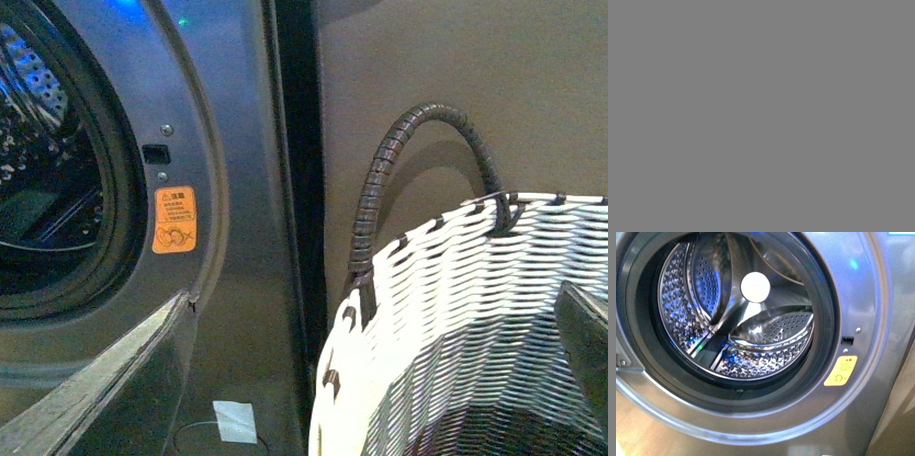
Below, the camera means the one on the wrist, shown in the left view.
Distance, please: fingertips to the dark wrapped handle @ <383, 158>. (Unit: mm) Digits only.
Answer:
138
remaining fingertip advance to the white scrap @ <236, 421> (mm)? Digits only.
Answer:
195
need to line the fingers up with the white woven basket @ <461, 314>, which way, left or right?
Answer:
right
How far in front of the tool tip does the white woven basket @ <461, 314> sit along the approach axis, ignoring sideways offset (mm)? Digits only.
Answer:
180
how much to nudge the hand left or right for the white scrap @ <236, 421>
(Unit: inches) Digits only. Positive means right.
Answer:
-4.1
